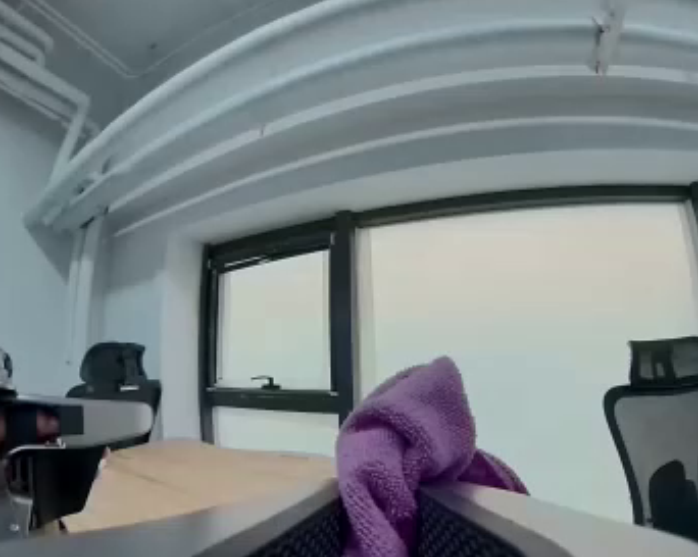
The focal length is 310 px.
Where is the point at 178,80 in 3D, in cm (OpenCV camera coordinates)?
(-65.0, -75.7, 104.1)

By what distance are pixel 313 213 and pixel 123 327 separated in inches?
50.54

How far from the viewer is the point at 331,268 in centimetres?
142.6

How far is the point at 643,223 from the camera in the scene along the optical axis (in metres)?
0.979

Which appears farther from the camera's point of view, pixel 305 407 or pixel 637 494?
pixel 305 407

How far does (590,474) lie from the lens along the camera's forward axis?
83.8 centimetres

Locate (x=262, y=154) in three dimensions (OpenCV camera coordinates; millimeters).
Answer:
(-391, -560, 1363)

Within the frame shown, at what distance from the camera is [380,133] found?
118.0 cm

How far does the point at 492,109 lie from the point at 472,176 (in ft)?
0.872

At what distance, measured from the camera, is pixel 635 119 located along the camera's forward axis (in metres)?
0.807

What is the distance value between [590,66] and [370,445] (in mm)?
1257

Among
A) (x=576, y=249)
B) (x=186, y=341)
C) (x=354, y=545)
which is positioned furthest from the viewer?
(x=186, y=341)

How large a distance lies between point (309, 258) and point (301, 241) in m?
0.090

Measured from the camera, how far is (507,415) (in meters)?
1.047

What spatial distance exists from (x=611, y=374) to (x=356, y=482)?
1.342 meters

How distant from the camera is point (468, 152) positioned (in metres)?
1.024

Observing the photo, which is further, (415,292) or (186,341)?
(186,341)

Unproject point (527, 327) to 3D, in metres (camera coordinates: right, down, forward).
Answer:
(0.713, 0.183, 1.100)

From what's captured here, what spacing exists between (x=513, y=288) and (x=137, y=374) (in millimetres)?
1700

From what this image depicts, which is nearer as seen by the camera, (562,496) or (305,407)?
(562,496)

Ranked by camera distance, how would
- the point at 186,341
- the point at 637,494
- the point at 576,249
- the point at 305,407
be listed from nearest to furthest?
the point at 637,494, the point at 576,249, the point at 305,407, the point at 186,341

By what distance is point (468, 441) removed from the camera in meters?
0.090

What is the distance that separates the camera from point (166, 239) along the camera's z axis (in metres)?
1.599
